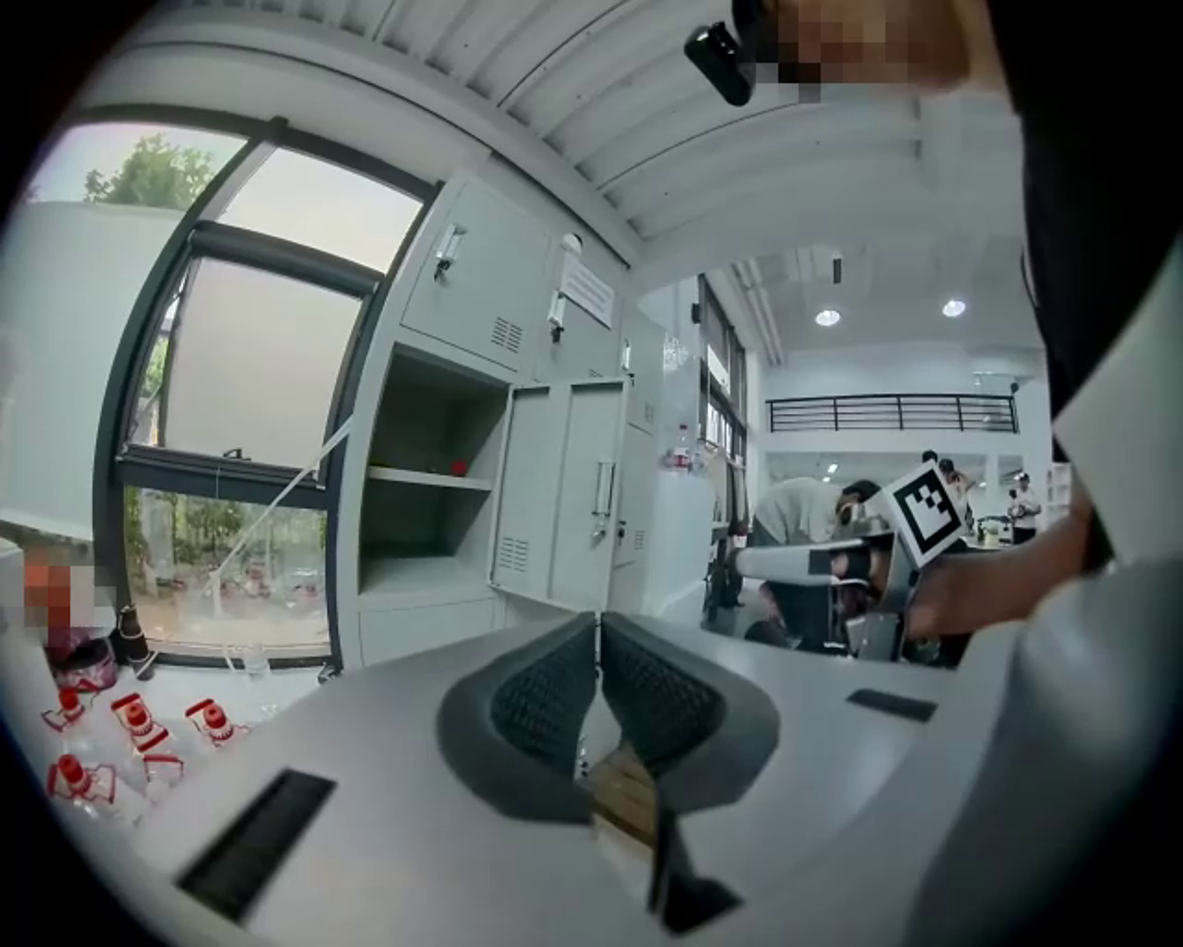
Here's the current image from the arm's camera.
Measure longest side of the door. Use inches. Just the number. 15.9
